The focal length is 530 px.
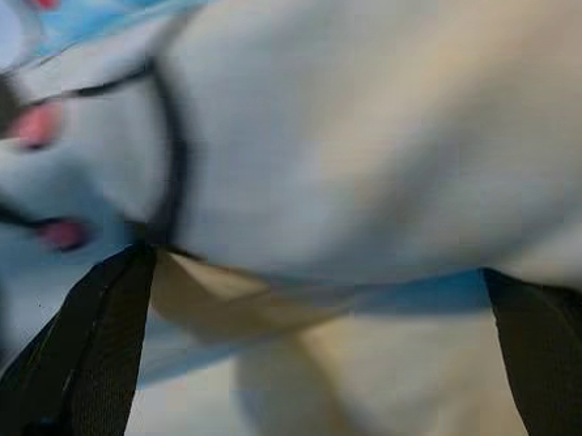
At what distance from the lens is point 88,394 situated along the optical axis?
0.074 metres

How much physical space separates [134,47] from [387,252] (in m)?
0.052

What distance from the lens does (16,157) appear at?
90 millimetres

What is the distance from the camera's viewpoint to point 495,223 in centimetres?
7.7

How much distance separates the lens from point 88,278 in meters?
0.088

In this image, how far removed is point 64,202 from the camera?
95 millimetres

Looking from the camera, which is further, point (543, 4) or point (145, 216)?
point (145, 216)

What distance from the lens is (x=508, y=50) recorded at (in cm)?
6.7

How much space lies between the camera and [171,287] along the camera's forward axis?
105mm

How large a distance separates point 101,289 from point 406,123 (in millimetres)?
54

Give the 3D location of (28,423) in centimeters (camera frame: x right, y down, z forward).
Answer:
(-3.2, 2.5, 6.5)

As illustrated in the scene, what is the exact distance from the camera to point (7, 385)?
7.0 cm

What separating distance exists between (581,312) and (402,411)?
4.6cm

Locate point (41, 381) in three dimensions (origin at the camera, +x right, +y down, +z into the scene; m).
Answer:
(-0.033, 0.022, 0.070)

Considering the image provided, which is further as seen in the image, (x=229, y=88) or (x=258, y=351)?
(x=258, y=351)

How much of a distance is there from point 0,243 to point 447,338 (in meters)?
0.090

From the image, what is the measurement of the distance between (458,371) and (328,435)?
0.032 metres

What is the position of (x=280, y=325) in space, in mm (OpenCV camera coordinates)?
(-2, 23, 114)

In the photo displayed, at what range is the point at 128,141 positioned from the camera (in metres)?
0.087

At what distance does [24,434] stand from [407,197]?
0.194 ft
